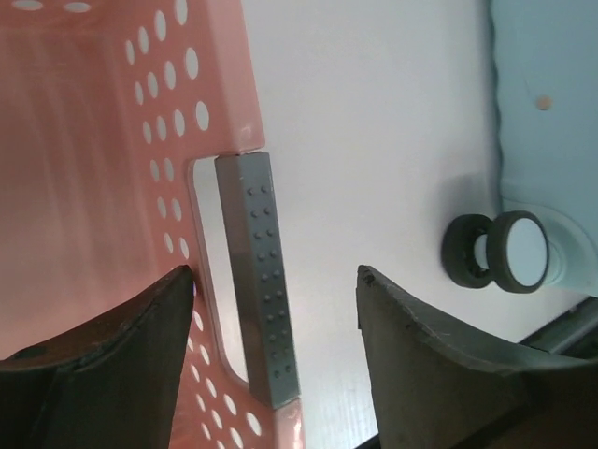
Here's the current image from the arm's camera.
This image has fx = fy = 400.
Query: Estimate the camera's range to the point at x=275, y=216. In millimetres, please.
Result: 115
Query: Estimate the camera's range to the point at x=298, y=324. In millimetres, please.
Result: 230
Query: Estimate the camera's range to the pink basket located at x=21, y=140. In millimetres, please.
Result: 145
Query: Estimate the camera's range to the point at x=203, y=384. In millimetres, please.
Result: 159
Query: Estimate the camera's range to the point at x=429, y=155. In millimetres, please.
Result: 281
